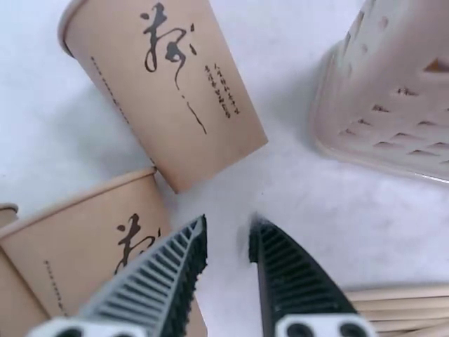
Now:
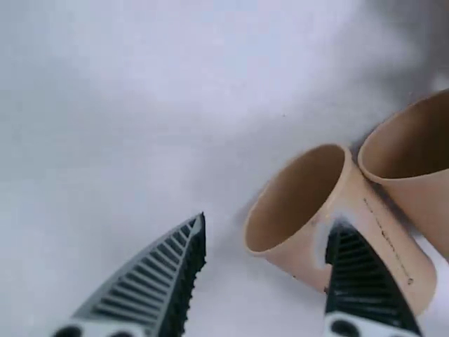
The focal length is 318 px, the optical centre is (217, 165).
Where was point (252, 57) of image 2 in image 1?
out of view
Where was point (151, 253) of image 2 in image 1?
on the gripper
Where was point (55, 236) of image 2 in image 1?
out of view
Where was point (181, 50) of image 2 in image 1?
out of view
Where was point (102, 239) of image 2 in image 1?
out of view
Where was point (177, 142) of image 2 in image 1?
out of view
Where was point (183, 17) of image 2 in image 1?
out of view
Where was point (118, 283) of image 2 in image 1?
on the gripper
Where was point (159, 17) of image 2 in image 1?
out of view
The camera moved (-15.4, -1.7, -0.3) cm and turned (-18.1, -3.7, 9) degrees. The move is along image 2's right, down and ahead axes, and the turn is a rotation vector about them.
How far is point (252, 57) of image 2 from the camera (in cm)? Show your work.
Match in image 1: out of view, so can't triangulate
Depth ≈ 18.5 cm
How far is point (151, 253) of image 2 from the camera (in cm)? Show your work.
Match in image 1: it moves with the camera, so can't triangulate
Depth ≈ 10.5 cm
